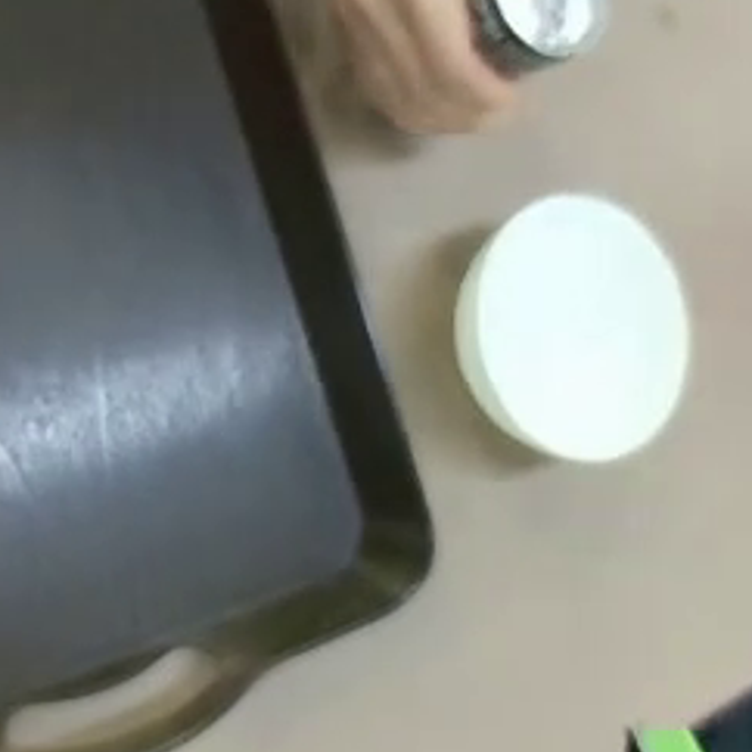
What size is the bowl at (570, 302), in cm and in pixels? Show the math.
Actual span ~ 11.1 cm
Edges: (573, 197), (573, 461)
Apparent span = 461 - 197 = 264 px
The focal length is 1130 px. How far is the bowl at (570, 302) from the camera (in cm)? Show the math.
Depth = focal length * actual span / apparent span = 1130 * 11.1 / 264 = 47.5 cm
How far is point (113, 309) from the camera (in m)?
0.439
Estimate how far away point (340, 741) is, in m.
0.451
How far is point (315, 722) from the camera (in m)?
0.449
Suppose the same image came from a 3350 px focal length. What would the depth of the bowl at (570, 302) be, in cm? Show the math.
Depth = focal length * actual span / apparent span = 3350 * 11.1 / 264 = 140.9 cm
